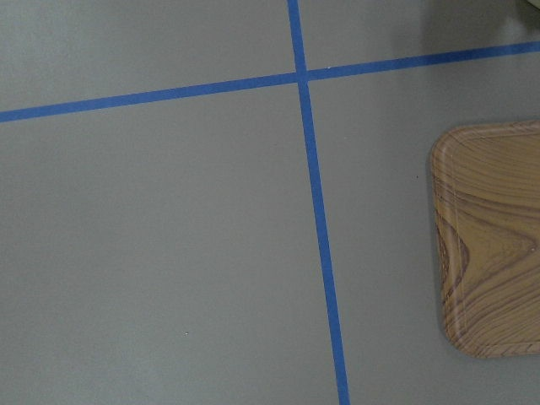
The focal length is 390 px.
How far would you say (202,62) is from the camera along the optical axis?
0.388 m

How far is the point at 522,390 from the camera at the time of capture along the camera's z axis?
38.0cm

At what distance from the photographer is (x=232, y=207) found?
1.269 ft

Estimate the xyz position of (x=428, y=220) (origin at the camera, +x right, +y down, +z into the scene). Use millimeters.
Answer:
(154, 16, 383)

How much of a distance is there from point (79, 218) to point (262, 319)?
20.8 cm

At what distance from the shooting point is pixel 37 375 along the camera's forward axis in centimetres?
39.0

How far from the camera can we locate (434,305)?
1.254 feet

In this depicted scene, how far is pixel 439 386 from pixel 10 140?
489 mm

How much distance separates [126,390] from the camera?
38.8 centimetres

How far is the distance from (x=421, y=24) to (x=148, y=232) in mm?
337

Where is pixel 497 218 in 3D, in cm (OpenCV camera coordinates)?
(21.6, 1.4, 37.2)

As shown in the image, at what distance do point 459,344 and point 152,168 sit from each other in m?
0.344

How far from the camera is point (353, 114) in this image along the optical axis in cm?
38.5

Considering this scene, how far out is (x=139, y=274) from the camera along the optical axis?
38.8 cm

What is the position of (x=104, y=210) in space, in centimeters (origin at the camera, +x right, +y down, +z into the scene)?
(-16.5, 0.6, 38.9)

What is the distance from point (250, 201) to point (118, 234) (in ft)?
0.442

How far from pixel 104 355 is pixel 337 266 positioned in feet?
0.811

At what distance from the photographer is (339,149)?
1.262ft
